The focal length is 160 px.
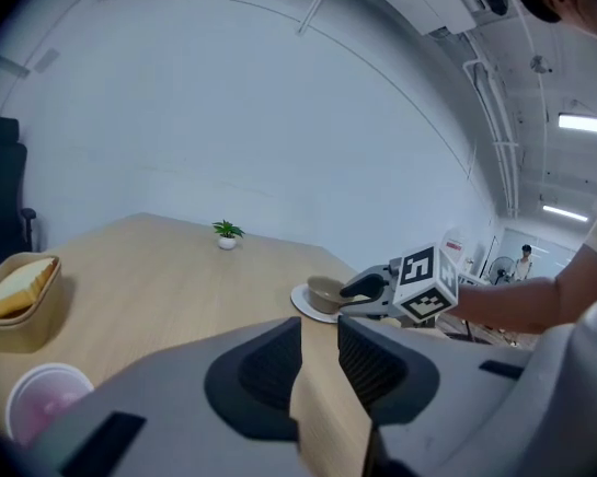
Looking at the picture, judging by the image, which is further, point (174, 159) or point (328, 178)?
point (328, 178)

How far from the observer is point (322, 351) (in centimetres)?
24.1

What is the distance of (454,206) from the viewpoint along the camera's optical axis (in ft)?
5.231

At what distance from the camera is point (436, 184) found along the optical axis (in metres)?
1.349

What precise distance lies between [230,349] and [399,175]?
4.796 feet

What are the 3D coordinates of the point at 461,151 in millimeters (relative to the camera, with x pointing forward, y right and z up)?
(1434, 2138, 1180)

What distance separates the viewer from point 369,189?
1068mm

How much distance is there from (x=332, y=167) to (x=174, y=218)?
0.908 metres

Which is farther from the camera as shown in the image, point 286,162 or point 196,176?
point 286,162

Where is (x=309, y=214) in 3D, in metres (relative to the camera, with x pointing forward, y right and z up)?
(0.970, 0.064, 0.140)

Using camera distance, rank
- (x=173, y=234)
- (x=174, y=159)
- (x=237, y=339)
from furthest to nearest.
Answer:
(x=174, y=159)
(x=173, y=234)
(x=237, y=339)

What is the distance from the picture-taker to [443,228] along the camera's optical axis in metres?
1.597

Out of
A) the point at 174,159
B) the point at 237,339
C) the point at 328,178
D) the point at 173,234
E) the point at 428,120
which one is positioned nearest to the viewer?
the point at 237,339

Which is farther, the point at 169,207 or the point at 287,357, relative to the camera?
the point at 169,207

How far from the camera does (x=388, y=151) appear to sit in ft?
3.414

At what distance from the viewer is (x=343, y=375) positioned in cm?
19.9

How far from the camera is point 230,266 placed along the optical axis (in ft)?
1.478

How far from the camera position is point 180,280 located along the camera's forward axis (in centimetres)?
31.3

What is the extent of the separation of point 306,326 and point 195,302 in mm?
211

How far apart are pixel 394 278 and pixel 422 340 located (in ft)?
0.680

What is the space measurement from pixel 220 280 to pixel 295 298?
7.00 inches

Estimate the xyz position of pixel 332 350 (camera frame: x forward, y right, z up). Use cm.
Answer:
(24.7, 5.4, -19.3)

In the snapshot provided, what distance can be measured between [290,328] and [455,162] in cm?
253.3
